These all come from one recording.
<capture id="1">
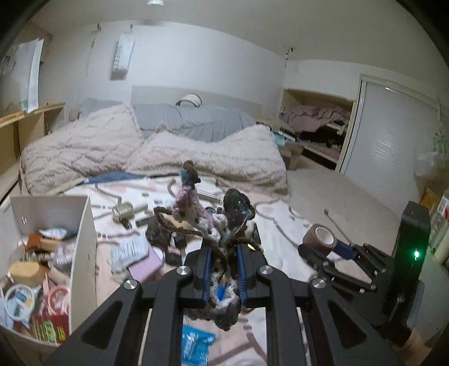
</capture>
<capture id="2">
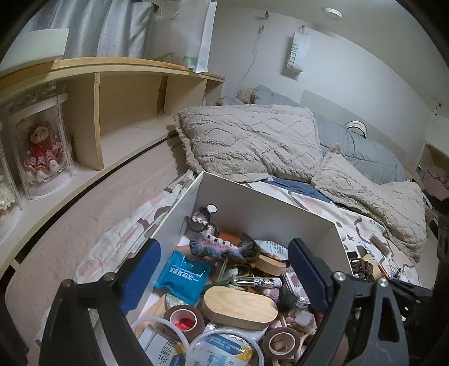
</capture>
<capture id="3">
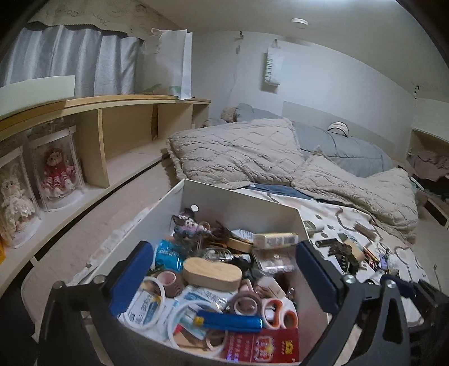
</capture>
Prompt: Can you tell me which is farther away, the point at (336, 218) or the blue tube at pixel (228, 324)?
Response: the point at (336, 218)

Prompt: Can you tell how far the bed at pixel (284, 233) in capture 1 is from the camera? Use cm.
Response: about 46.0 centimetres

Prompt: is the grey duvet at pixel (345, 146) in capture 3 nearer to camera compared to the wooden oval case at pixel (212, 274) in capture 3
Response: nope

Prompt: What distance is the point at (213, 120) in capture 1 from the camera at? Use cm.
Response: about 101.9 centimetres

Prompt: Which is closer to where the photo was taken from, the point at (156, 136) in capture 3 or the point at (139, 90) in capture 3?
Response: the point at (139, 90) in capture 3

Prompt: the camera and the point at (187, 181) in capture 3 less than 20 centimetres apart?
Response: nope

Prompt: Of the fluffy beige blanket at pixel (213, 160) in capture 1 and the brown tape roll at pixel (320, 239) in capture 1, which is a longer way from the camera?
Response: the fluffy beige blanket

